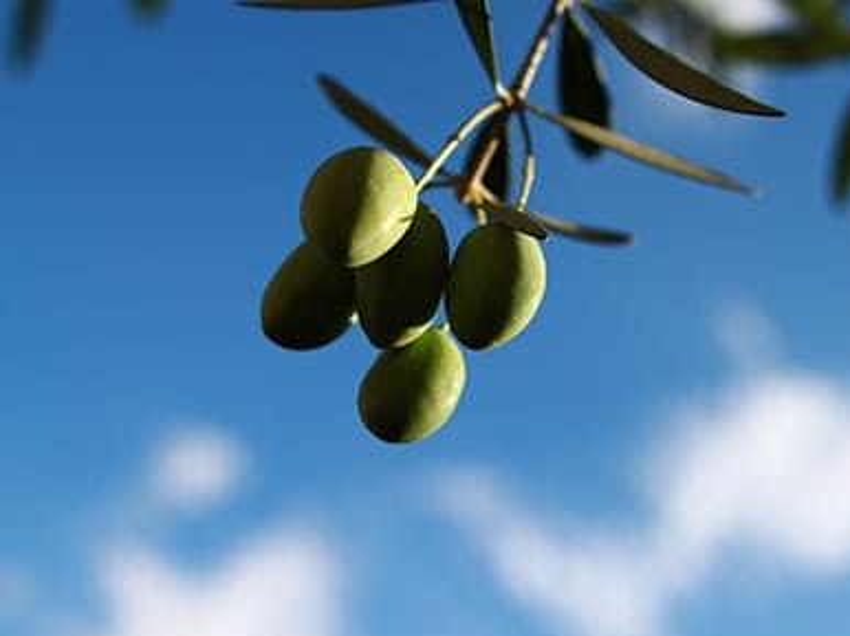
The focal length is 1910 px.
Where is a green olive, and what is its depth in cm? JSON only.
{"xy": [404, 284], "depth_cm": 29.0}
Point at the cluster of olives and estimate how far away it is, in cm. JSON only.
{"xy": [399, 289], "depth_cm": 29.0}
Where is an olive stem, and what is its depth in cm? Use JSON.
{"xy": [527, 161], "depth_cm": 31.8}
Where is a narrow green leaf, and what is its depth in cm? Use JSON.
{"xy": [641, 150], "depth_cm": 32.2}
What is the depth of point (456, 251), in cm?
29.8
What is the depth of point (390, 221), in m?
0.288
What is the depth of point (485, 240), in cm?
29.6
